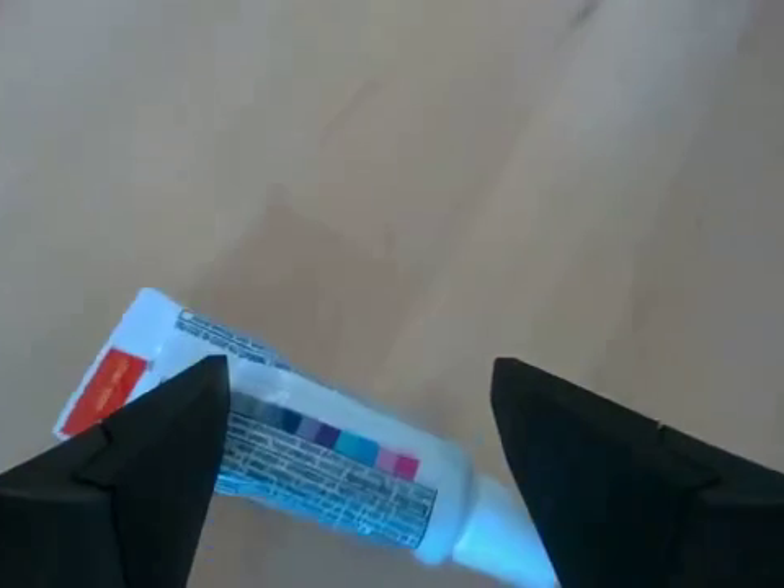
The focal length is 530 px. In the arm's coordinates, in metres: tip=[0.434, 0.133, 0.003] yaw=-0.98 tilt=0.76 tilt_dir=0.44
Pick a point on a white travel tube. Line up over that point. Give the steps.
White travel tube: at (319, 449)
Going straight down, the gripper lands at: (361, 387)
Error right in the image ≈ -0.010 m
Error up in the image ≈ -0.014 m
Image right, in the arm's axes = (cos(yaw), sin(yaw)) = (cos(-0.98), sin(-0.98)) = (0.557, -0.830)
Image up, in the arm's axes = (-sin(yaw), cos(yaw)) = (0.830, 0.557)
Move = error right × image right + error up × image up = -0.010 × (0.557, -0.830) + (-0.014) × (0.830, 0.557) = (-0.017, 0.001) m
New position = tip + move = (0.434, 0.133) + (-0.017, 0.001) = (0.417, 0.134) m
Distance to move = √((-0.017)² + 0.001²) = 0.017 m
Lined up to begin with (within 0.02 m)? 0.017 < 0.02, so yes
